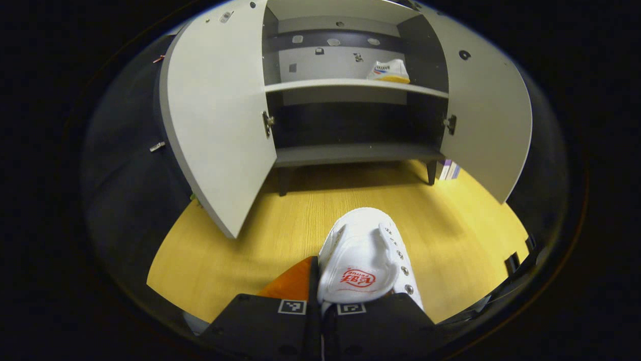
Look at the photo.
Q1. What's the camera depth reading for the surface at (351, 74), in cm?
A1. 46.5 centimetres

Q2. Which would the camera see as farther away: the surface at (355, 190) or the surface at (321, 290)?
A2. The surface at (355, 190)

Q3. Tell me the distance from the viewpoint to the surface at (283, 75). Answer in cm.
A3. 46.7 centimetres

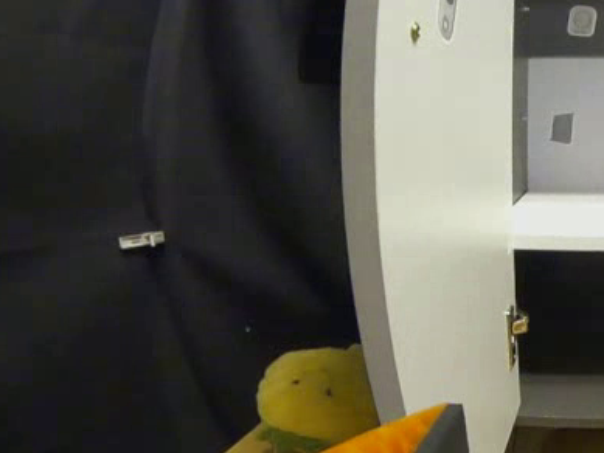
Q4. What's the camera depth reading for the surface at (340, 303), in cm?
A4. 93.8 centimetres

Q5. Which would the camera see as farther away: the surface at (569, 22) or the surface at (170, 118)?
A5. The surface at (170, 118)

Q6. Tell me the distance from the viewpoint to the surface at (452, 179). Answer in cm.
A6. 24.3 centimetres

